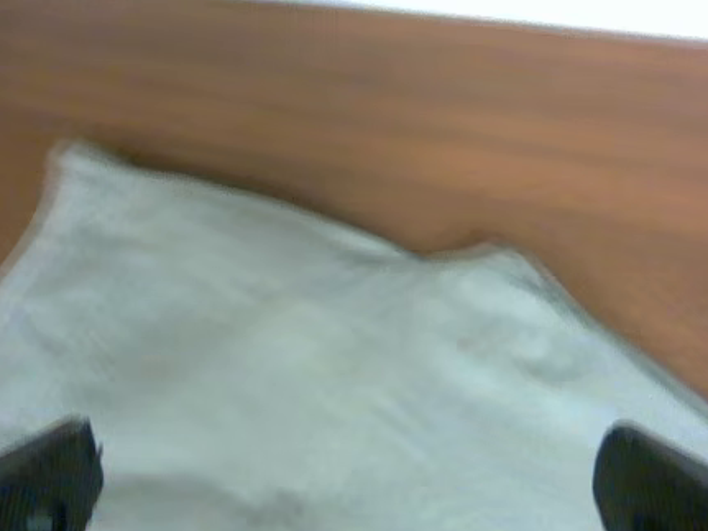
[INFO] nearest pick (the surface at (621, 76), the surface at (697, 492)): the surface at (697, 492)
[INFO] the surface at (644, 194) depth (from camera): 0.345 m
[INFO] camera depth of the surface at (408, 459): 0.317 m
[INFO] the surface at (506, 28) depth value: 0.415 m
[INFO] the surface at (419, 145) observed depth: 0.393 m
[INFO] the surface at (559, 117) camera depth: 0.378 m
